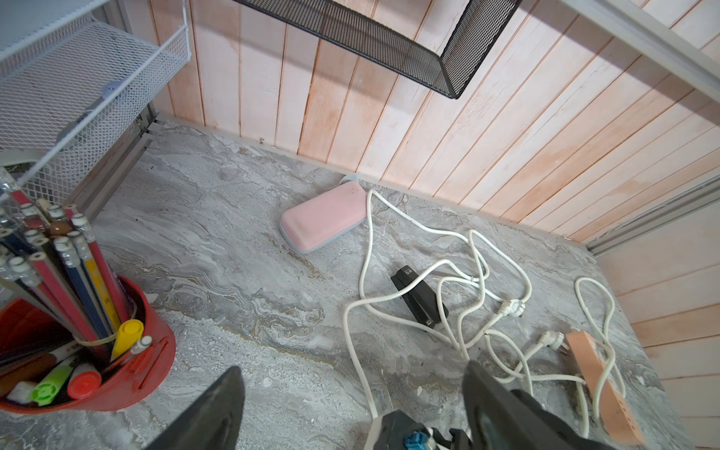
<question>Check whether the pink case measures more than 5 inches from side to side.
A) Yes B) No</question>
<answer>B)</answer>
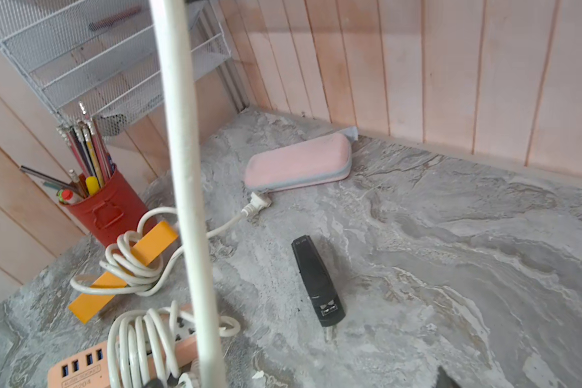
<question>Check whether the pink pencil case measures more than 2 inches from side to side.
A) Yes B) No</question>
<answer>A)</answer>
